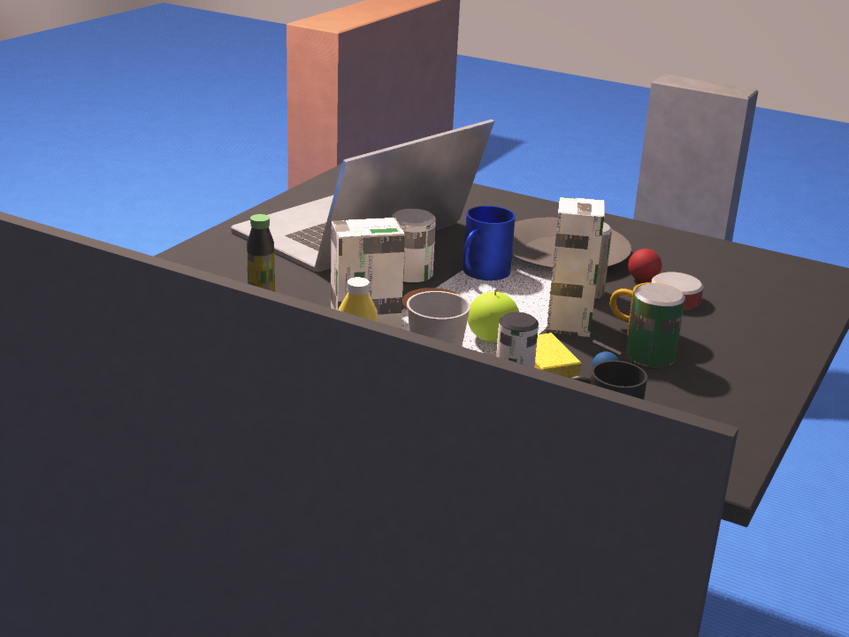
- the can at <417, 244> camera distance: 1.92 m
- the box at <575, 266> or the point at <814, 579> farther away: the point at <814, 579>
- the box at <575, 266>–the can at <417, 244> distance: 0.29 m
- farther from camera (the mug at <488, 242> vs the point at <400, 539>): the mug at <488, 242>
- the point at <310, 259> camera depth: 2.00 m
- depth to the point at <656, 203>: 3.01 m
- the mug at <488, 242> / the point at <692, 405> distance: 0.49 m
